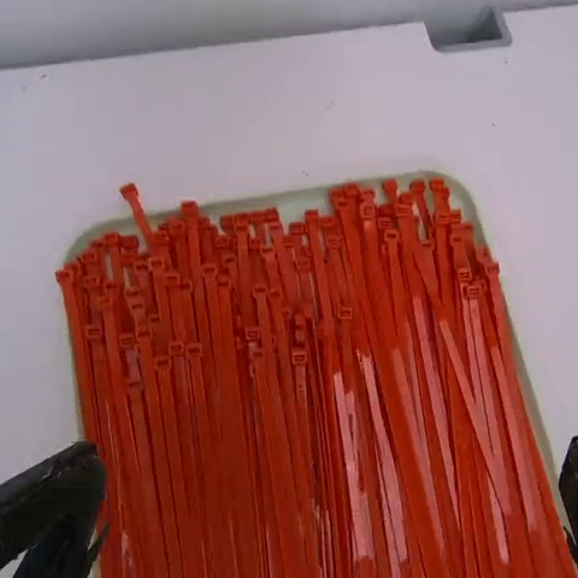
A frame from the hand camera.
(1) If we only count the gripper's forward direction, how far is the bracket located at column 467, row 25 from the fingertips? I need it in cm.
Solution: 37.1 centimetres.
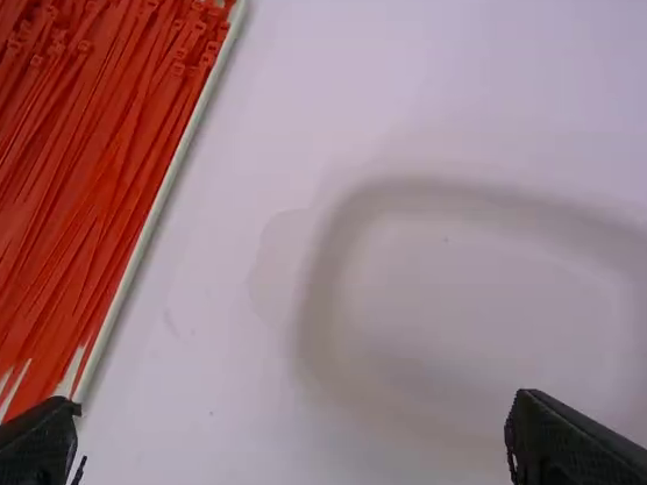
(2) If we only count the gripper's forward direction, how far is the shallow white dish located at column 464, row 306 from the fingertips? I need it in cm.
Solution: 14.5 centimetres.
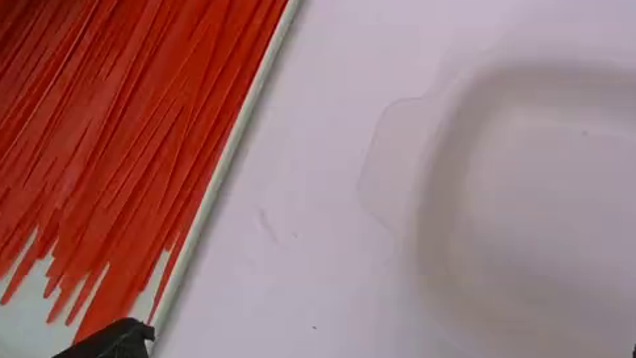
(3) If we only count the gripper's forward direction, how far is the tray located at column 193, row 96 from the fingertips? I need it in cm.
Solution: 20.9 centimetres.
